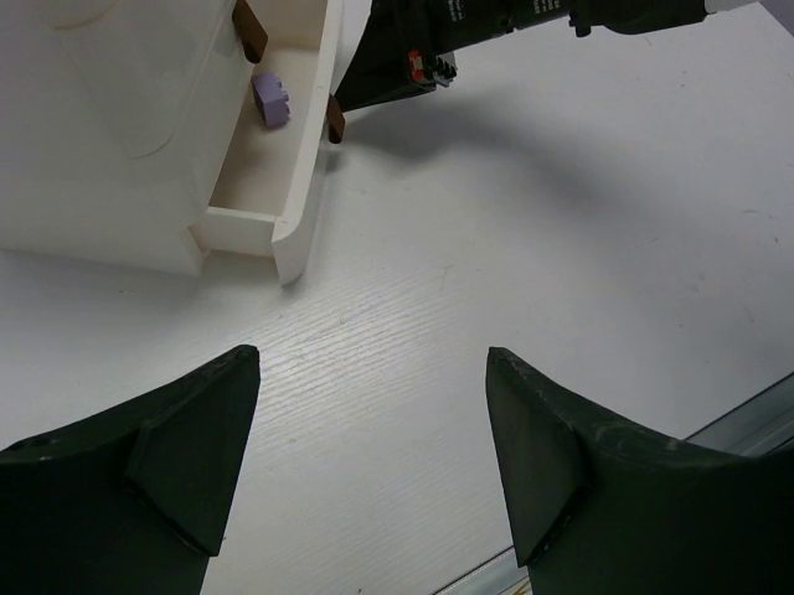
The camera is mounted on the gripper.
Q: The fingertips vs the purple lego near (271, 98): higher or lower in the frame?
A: lower
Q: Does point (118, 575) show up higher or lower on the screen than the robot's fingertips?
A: lower
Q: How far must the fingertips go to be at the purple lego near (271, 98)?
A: about 0.34 m
